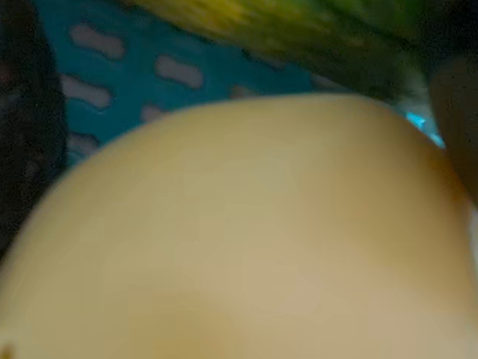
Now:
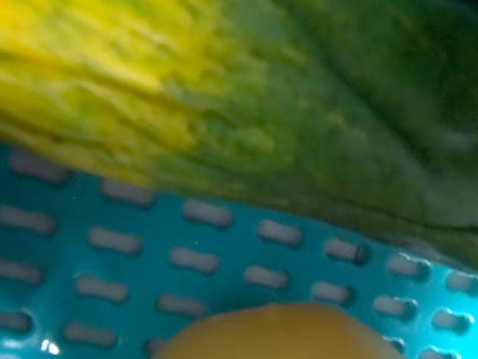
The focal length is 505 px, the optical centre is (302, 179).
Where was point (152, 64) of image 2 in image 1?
out of view
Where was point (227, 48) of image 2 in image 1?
out of view
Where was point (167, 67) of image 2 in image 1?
out of view
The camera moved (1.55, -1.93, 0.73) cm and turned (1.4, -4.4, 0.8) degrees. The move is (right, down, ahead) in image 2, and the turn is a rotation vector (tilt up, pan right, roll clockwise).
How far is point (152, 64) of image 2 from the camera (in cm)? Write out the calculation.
In image 1: out of view, so can't triangulate
Depth by eye ≈ 4.9 cm
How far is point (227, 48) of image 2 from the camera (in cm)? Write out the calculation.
In image 1: out of view, so can't triangulate
Depth by eye ≈ 5.0 cm
